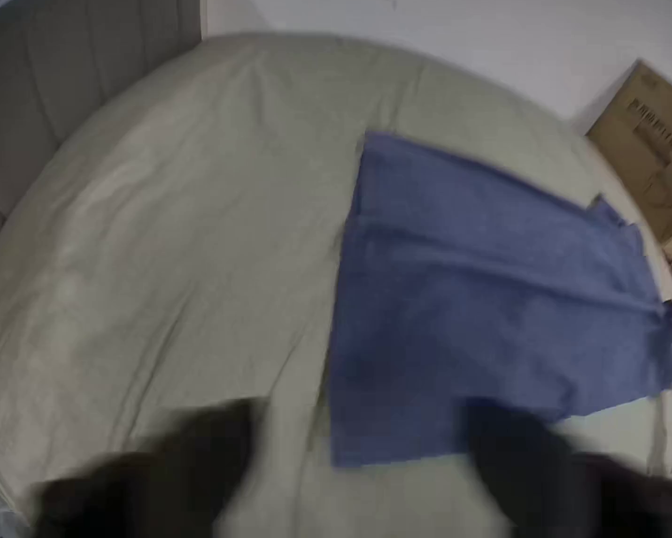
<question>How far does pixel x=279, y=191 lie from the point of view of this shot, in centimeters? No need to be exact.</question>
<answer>23</answer>
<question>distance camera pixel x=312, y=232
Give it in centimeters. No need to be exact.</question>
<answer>21</answer>
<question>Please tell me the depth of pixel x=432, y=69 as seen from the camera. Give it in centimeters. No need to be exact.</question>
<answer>52</answer>
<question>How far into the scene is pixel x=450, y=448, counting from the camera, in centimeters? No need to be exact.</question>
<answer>14</answer>
